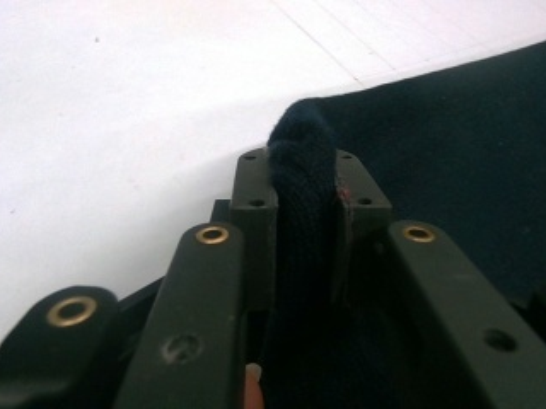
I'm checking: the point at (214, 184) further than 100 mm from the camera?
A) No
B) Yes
B) Yes
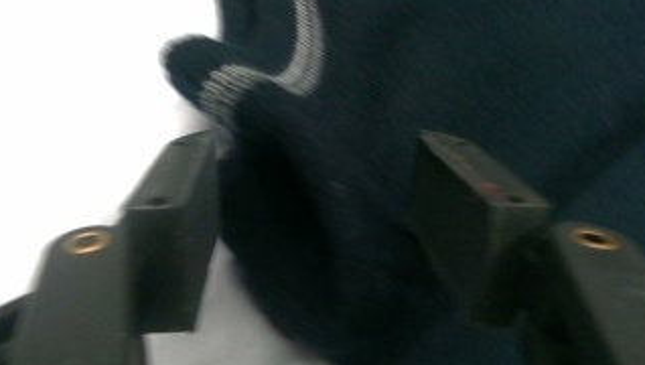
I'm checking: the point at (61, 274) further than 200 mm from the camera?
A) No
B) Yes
A) No
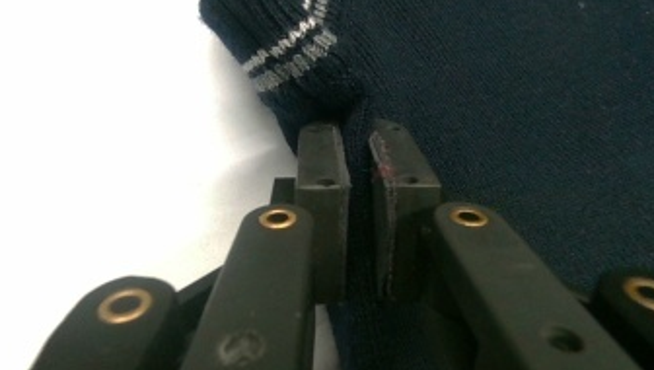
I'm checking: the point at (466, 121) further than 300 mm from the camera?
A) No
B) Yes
A) No
